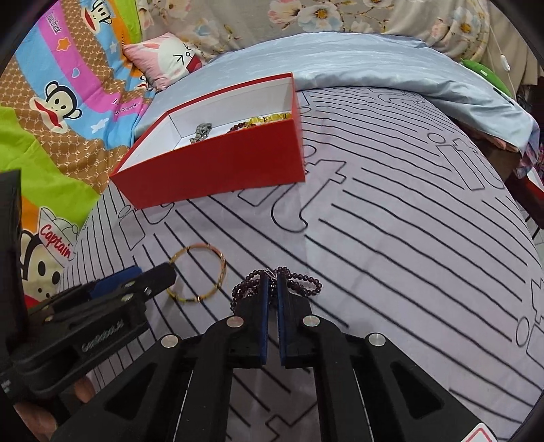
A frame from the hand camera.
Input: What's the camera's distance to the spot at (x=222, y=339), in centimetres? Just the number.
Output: 6.7
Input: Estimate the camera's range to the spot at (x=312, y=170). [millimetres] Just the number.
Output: 201
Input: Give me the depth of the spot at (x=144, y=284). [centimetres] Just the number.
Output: 11.4
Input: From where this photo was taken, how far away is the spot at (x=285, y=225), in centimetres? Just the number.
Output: 17.2
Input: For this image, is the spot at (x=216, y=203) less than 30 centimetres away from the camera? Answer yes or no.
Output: Yes
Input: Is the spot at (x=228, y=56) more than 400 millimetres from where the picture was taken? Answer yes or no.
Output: Yes
